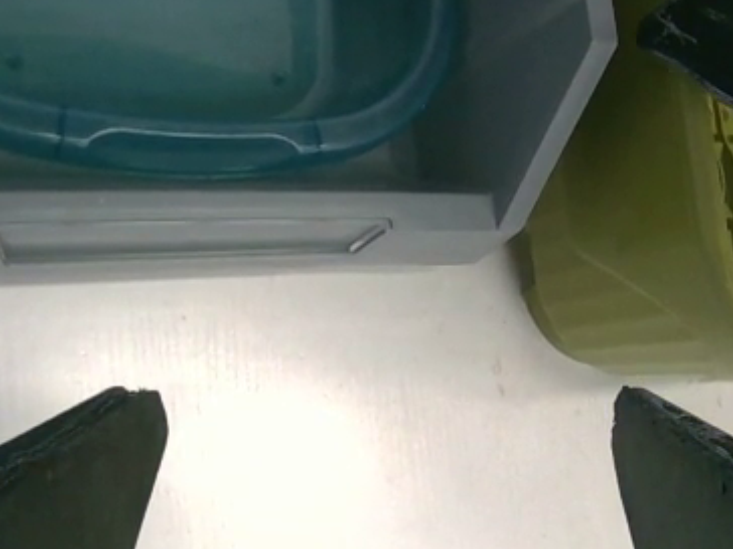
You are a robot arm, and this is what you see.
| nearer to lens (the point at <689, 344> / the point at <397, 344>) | point at <689, 344> |
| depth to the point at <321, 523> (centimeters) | 39.3 |
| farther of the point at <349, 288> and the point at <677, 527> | point at <349, 288> |
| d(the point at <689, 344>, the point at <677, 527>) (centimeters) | 24.6 |
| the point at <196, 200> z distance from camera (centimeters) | 30.9 |
